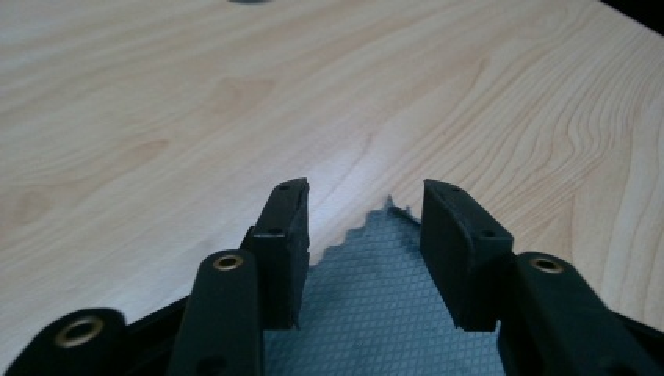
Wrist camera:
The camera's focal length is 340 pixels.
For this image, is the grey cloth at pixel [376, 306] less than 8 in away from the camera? Yes
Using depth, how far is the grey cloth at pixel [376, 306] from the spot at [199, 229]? Roughly 3.2 in
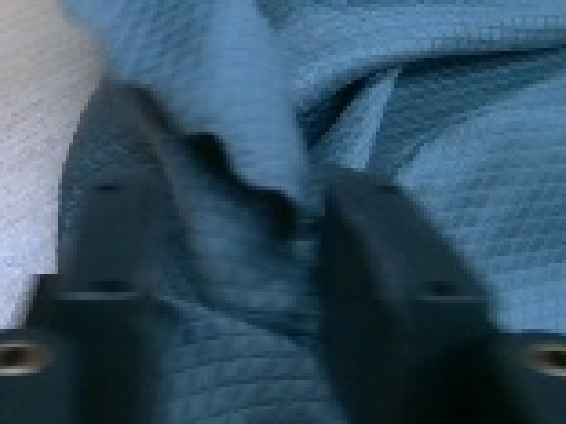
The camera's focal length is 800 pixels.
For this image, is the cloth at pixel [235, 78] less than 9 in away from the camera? Yes
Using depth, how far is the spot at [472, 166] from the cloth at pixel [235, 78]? Roughly 1.9 in
